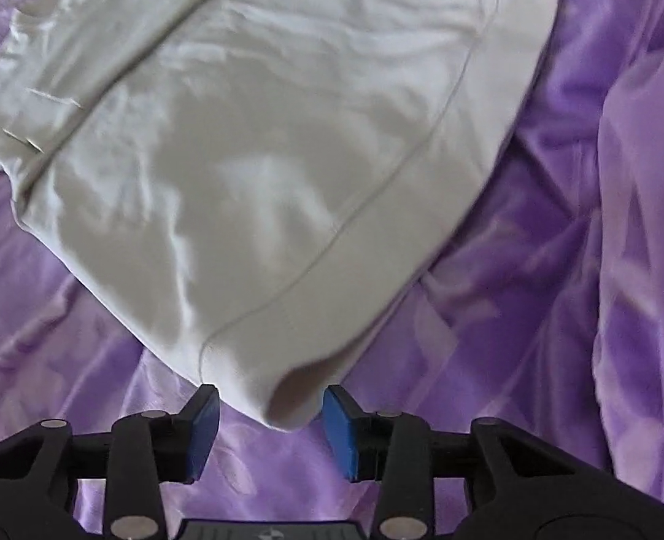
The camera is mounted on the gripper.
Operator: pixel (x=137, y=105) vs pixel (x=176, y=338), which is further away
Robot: Pixel (x=137, y=105).
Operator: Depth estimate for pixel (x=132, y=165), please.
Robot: 286 millimetres.
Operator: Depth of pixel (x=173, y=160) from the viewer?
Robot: 276 millimetres.
